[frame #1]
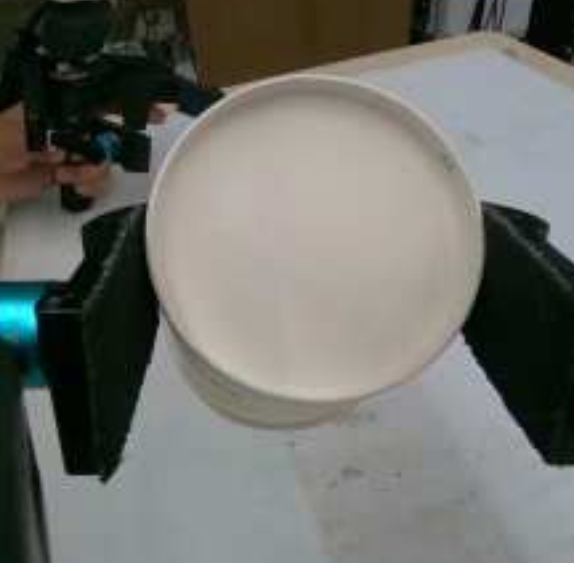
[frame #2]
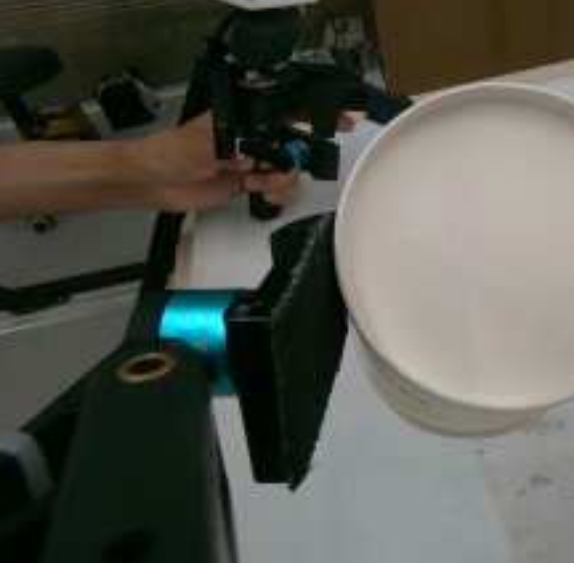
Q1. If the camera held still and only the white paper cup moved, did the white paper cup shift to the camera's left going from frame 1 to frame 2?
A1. no

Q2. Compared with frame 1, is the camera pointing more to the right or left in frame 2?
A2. left

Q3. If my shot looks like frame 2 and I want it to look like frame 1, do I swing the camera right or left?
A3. right

